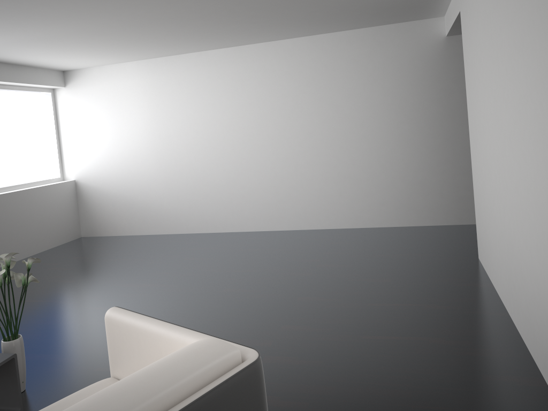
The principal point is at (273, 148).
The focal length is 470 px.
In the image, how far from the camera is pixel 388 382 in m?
2.43

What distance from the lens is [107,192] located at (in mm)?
6951

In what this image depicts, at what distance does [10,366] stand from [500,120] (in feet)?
10.1

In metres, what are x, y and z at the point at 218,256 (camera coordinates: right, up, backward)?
(-0.62, -1.20, -5.25)

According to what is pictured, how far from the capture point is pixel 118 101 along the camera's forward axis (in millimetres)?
6805

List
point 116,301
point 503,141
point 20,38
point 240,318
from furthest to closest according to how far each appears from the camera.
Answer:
point 20,38
point 116,301
point 240,318
point 503,141

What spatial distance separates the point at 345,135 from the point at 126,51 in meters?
2.97

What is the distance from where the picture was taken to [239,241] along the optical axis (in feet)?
19.3

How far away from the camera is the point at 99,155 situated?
695cm

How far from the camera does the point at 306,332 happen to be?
3.12m

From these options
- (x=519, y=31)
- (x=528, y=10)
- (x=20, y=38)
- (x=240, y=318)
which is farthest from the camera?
(x=20, y=38)

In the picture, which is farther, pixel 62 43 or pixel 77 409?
pixel 62 43

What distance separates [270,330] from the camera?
3.19 metres

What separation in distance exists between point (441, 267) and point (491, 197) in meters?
1.04

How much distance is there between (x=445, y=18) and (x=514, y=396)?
14.2ft

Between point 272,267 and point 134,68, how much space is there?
3679 mm

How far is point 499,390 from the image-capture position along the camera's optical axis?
228cm

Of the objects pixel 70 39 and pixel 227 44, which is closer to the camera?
pixel 70 39

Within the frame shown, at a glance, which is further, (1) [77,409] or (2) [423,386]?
(2) [423,386]

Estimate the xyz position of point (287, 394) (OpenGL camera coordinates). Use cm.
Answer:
(7, -126, -241)

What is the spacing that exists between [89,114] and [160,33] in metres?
2.49

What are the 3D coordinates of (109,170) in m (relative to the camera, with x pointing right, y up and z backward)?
(-2.41, -0.32, -6.92)

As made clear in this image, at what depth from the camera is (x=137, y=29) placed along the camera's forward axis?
481 centimetres
